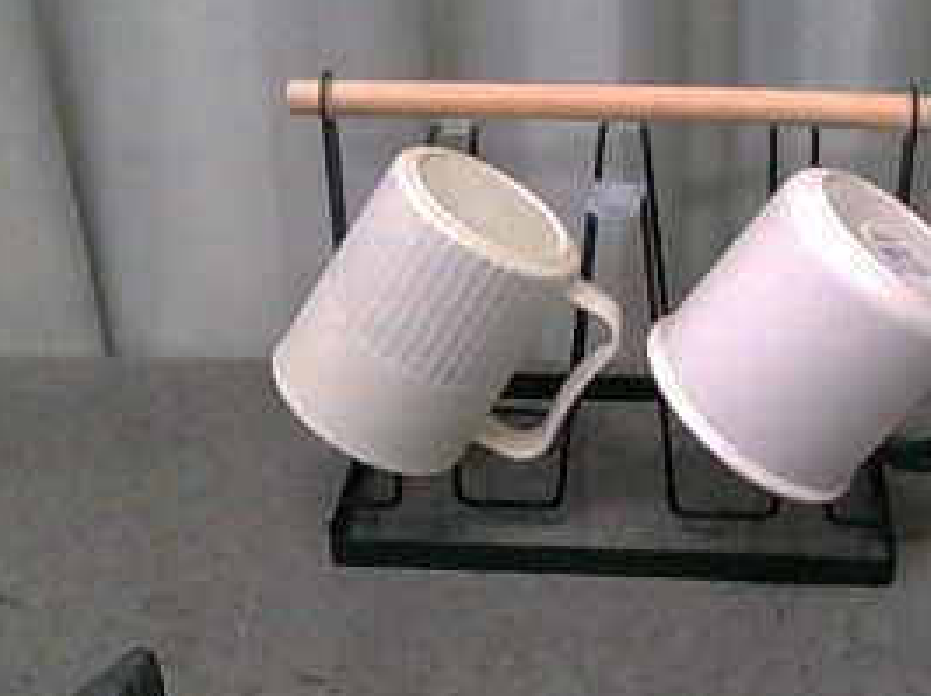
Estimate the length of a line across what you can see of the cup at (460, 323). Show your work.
Physical size ~ 11.5 cm
Opposite edges: (372, 462), (540, 199)
Size in the image = sqrt((540 - 372)**2 + (462 - 199)**2) = 312 px
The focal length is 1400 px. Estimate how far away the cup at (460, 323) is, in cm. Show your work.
Depth = focal length * physical size / size in the image = 1400 * 11.5 / 312 = 51.6 cm
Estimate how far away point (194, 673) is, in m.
0.506
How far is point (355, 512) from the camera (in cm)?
58.0
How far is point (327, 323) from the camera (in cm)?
49.8
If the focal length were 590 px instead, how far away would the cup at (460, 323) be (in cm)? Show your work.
Depth = focal length * physical size / size in the image = 590 * 11.5 / 312 = 21.7 cm
